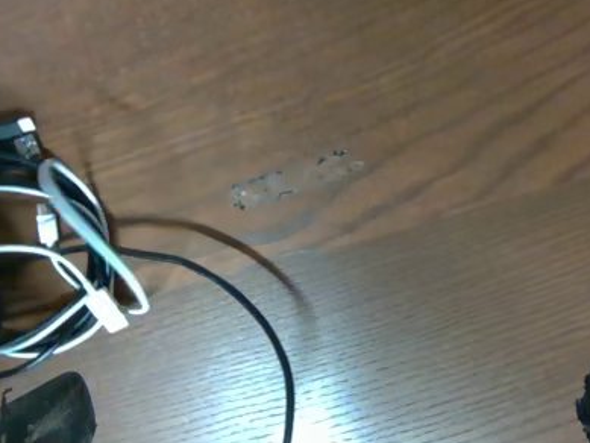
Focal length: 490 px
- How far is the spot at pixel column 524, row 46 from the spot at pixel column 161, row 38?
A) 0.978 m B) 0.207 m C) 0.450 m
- B
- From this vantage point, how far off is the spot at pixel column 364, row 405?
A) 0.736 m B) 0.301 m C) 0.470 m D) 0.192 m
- B
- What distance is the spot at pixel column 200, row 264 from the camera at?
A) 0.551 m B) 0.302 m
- B
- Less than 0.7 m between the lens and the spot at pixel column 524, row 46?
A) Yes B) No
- A
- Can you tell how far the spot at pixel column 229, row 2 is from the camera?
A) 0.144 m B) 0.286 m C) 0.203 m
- B
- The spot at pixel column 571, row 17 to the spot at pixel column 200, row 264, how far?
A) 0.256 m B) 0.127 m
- A
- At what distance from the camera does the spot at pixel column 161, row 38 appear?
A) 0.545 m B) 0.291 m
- B
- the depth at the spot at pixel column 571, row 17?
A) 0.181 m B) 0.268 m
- B
